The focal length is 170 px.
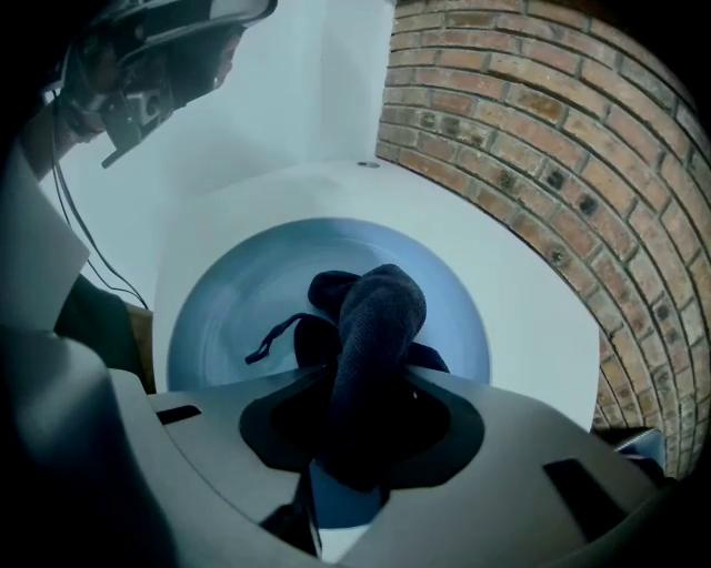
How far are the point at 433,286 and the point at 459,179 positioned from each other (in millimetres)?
375

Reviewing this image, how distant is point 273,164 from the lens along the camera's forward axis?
387 mm

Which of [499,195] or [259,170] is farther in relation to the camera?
[259,170]

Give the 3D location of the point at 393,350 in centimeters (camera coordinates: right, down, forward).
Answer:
(1.7, 3.7, 8.6)

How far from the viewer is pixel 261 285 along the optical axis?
0.163 metres

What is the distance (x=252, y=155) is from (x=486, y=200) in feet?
2.008

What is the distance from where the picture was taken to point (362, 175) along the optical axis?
0.383m

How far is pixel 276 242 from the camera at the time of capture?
18.4 centimetres

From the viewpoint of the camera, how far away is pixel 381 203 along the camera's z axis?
298 millimetres

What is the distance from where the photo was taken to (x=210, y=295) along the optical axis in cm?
13.5

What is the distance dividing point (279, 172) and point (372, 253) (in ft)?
1.315

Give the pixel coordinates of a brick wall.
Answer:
(533, 122)

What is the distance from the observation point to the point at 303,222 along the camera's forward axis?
19.2 centimetres

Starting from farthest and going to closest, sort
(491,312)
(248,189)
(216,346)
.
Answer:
1. (248,189)
2. (491,312)
3. (216,346)

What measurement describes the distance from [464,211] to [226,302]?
0.455 meters

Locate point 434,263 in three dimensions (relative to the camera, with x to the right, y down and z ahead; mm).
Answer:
(81, -20, 178)

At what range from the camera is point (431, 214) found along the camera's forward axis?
295 mm

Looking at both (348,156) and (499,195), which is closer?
(499,195)
